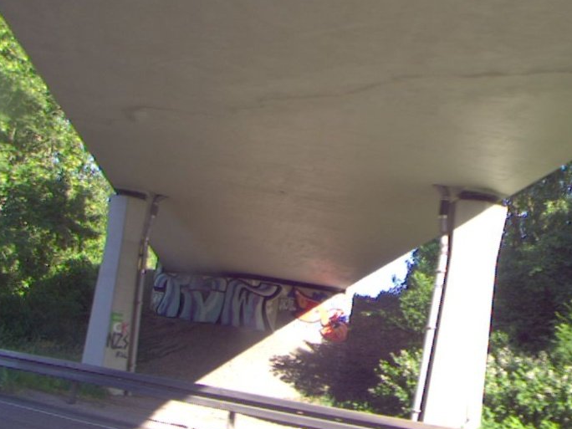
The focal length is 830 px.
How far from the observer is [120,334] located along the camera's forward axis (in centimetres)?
2015

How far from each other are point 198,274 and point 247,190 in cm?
2048

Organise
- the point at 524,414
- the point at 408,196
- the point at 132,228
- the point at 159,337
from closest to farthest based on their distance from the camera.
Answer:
the point at 408,196 → the point at 524,414 → the point at 132,228 → the point at 159,337

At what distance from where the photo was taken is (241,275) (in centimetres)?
3584

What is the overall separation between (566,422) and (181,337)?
20.2 m

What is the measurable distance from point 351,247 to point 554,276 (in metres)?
7.48

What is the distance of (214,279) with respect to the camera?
36.7 meters

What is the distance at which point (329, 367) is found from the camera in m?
32.9

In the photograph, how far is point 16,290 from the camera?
35.7 meters

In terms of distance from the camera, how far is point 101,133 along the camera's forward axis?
15652 millimetres

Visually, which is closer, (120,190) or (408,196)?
(408,196)

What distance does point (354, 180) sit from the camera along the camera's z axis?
15.9 m

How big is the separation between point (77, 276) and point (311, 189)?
20556mm

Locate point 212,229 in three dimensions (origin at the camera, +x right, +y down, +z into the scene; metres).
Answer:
(-2.10, 0.47, 24.70)

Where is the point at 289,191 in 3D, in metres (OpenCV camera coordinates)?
(0.11, -0.45, 17.83)

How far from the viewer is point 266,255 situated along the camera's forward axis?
28496 mm

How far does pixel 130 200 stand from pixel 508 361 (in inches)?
410

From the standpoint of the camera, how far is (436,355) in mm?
14848

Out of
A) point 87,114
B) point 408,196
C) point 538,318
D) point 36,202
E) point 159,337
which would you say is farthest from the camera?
point 159,337

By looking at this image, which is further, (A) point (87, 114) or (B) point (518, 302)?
(B) point (518, 302)

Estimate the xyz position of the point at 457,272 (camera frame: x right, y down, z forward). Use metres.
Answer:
(3.14, 1.00, 14.96)

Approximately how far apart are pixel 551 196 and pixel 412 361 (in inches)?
413

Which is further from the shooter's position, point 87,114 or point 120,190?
point 120,190
